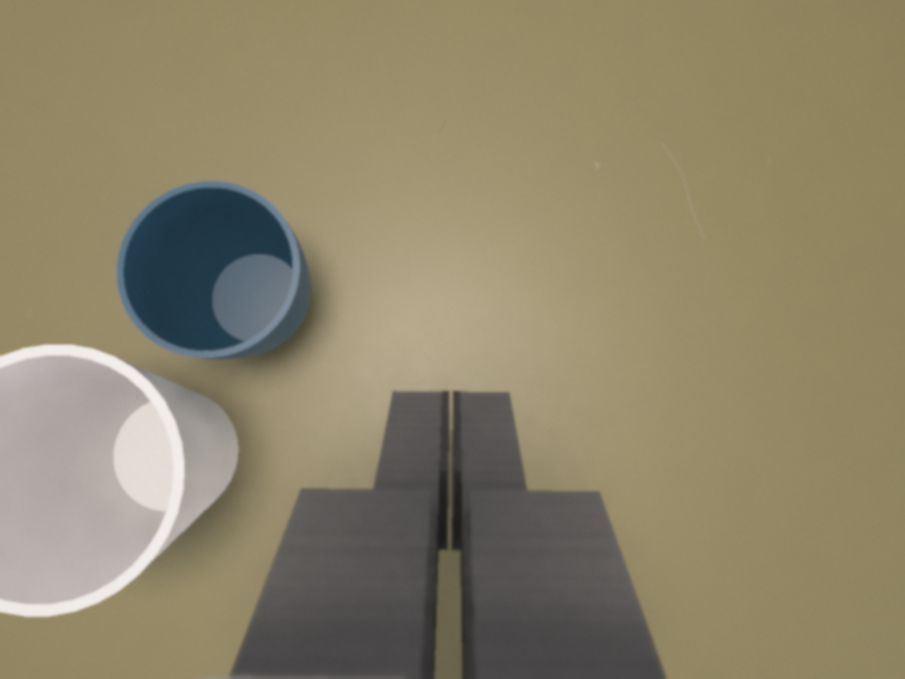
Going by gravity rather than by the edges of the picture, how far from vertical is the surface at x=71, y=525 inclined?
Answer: approximately 8°
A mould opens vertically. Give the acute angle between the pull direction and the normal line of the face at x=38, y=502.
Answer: approximately 82°
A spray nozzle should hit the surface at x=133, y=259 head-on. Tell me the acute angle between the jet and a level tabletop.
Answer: approximately 2°
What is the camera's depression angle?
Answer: approximately 83°
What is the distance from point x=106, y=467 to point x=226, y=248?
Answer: approximately 10 cm
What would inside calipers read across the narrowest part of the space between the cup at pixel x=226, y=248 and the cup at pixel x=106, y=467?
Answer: approximately 1 cm
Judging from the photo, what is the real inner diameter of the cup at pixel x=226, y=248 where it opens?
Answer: approximately 6 cm
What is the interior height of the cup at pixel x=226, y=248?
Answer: approximately 6 cm
